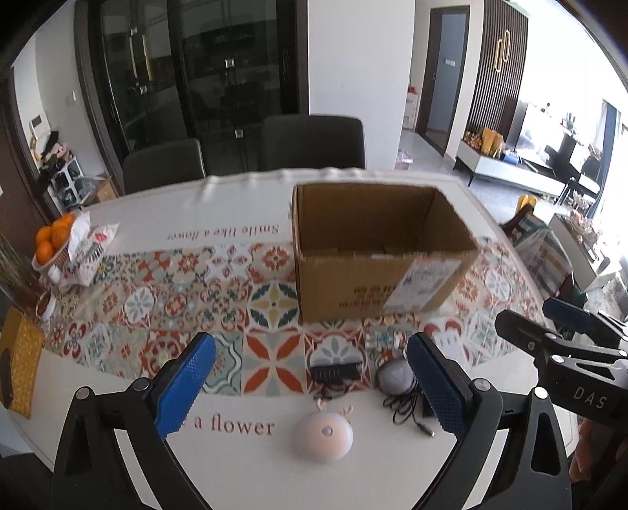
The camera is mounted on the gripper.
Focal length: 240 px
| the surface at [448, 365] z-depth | 8.0 centimeters |
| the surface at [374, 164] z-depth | 153.6 centimeters |
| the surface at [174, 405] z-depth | 6.8 centimeters |
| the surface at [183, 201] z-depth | 59.4 centimeters |
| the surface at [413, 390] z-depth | 27.7 centimeters |
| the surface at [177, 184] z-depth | 66.2 centimeters |
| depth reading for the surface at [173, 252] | 47.1 centimeters |
